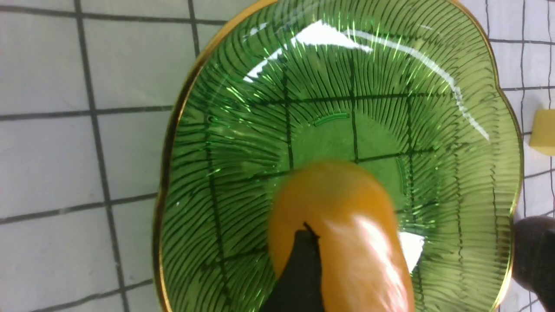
closest to lens, the surface at (x=342, y=86) or the surface at (x=523, y=203): The surface at (x=342, y=86).
the surface at (x=336, y=134) depth value: 23cm.
d(the surface at (x=436, y=283), the surface at (x=342, y=86)): 15cm.
the surface at (x=422, y=191) distance from lens: 26cm.
larger camera distance the surface at (x=157, y=202) or the surface at (x=436, y=283): The surface at (x=436, y=283).
the surface at (x=469, y=129) z-depth: 26cm.
real distance the surface at (x=523, y=203) to the surface at (x=469, y=129): 15cm.
the surface at (x=157, y=202) to the surface at (x=336, y=134) straight line: 11cm.
